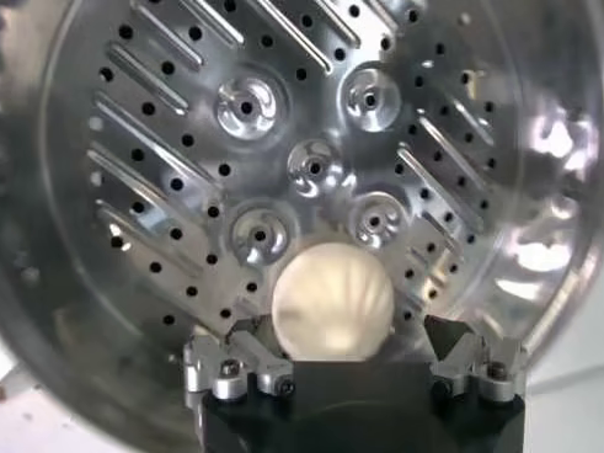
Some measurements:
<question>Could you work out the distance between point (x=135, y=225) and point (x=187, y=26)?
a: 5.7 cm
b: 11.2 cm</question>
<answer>b</answer>
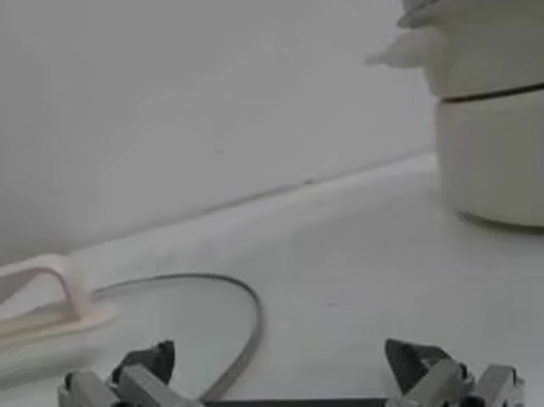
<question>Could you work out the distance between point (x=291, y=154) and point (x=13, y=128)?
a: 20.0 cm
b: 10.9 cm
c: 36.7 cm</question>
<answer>c</answer>
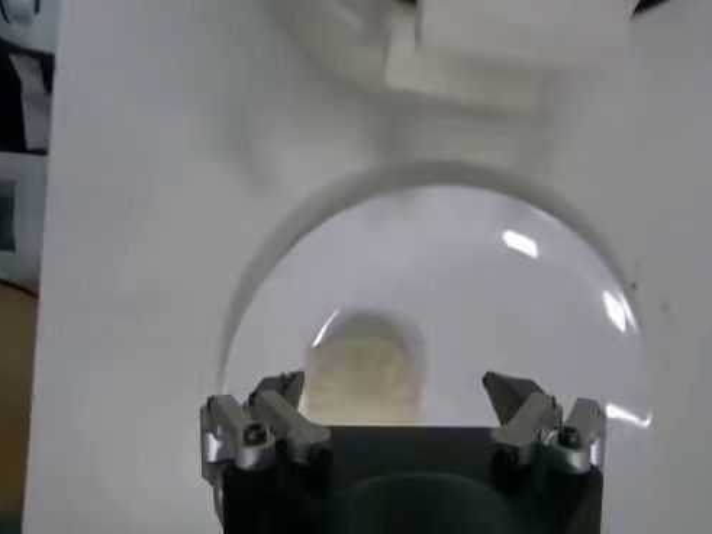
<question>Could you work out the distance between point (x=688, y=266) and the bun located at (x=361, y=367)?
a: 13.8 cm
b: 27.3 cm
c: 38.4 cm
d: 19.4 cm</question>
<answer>b</answer>
